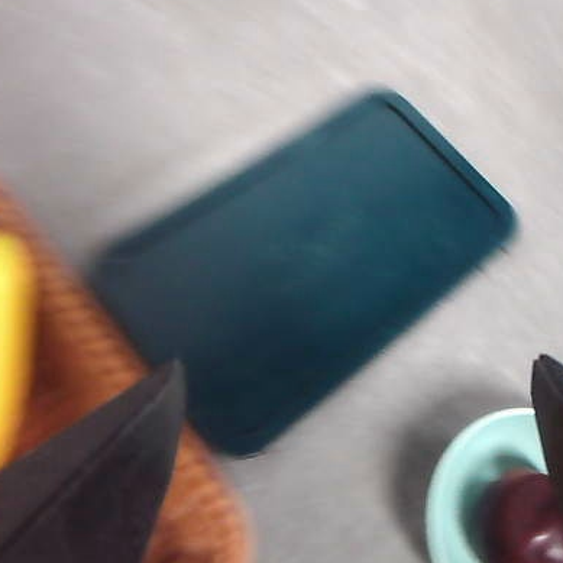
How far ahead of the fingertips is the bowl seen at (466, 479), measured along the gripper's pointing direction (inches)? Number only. 8.3
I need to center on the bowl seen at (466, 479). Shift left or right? right
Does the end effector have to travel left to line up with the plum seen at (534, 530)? No
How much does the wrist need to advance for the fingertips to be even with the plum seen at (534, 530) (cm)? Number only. 15.6
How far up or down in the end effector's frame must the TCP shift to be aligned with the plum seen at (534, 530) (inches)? 7.7 down
